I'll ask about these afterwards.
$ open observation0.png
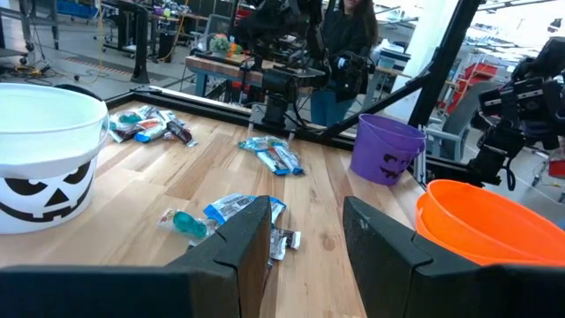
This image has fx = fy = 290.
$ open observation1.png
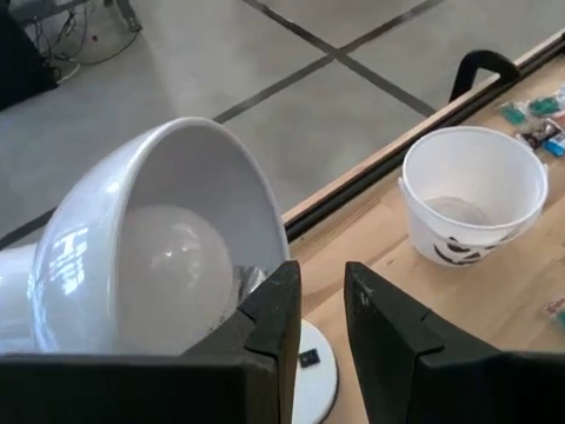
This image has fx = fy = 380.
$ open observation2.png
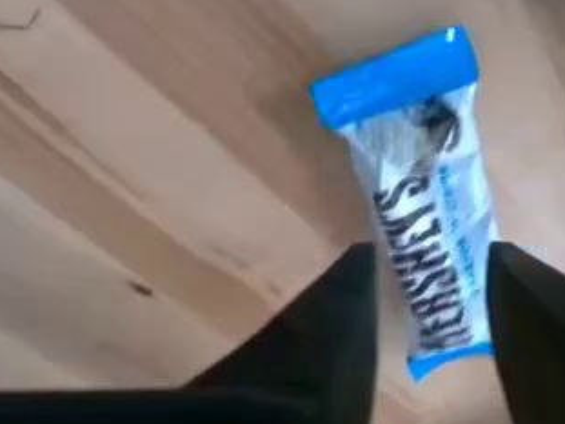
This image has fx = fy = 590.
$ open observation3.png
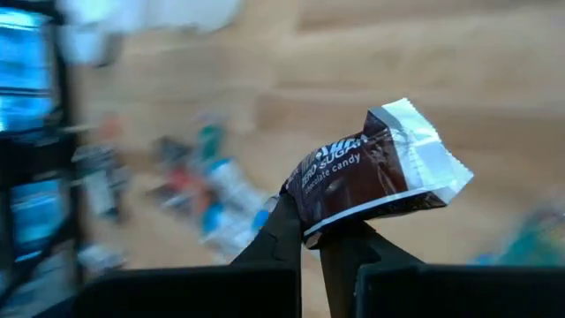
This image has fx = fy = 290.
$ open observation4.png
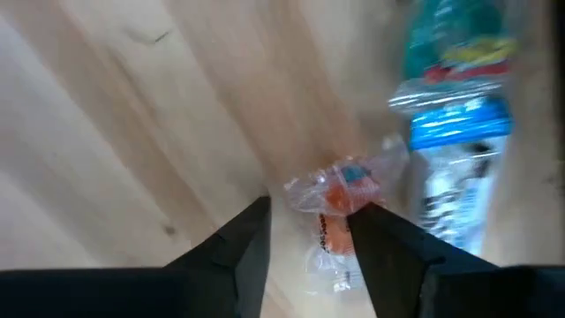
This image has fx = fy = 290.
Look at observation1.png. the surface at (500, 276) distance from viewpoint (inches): 18.0
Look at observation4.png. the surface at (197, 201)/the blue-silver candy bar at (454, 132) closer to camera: blue-silver candy bar at (454, 132)
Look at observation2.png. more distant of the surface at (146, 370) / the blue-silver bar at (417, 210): surface at (146, 370)
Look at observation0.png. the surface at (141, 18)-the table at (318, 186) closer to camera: table at (318, 186)
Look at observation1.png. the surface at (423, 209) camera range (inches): 15.6
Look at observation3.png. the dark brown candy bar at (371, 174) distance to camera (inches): 3.0
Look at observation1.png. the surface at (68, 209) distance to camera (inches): 5.0
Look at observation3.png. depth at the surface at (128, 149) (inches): 18.7
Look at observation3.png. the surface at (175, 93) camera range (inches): 14.9
